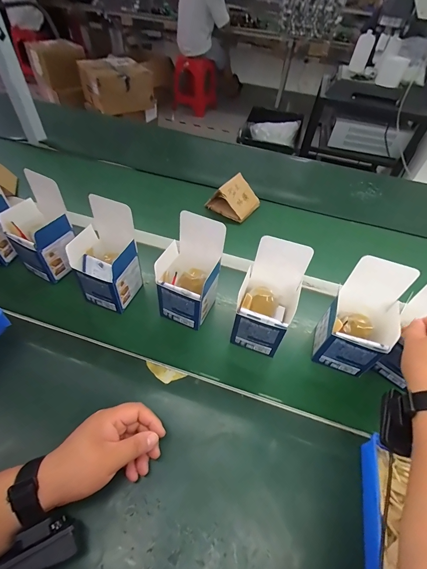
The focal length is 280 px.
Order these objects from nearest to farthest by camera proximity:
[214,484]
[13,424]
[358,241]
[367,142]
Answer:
[214,484]
[13,424]
[358,241]
[367,142]

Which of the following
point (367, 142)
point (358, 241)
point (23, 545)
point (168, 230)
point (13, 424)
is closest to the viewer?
point (23, 545)

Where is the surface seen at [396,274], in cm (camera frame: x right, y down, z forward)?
(26.6, -1.5, 40.2)

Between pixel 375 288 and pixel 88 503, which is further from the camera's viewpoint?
pixel 375 288

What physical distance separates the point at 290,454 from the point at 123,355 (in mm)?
291

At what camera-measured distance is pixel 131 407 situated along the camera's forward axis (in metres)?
0.343

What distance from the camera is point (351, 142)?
2.019 metres

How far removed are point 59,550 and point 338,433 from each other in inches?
14.22

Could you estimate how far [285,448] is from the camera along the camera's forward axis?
388 mm

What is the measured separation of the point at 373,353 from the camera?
0.416 metres

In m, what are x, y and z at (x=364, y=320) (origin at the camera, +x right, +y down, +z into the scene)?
(0.236, 0.056, 0.433)

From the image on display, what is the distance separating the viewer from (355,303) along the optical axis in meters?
0.455

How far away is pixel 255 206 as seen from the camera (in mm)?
758

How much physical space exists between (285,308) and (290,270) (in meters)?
0.091

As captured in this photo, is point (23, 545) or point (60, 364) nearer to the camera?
point (23, 545)

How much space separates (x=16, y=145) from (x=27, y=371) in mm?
748

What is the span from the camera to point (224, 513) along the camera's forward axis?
342 mm

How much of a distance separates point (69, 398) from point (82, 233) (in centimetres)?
26.7

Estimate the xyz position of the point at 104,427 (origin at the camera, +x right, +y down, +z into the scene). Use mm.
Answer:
(-126, 165, 320)

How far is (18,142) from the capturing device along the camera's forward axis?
0.824 metres

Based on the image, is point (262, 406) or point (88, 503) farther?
point (262, 406)

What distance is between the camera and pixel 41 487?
0.925 ft

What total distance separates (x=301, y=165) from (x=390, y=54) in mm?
1232
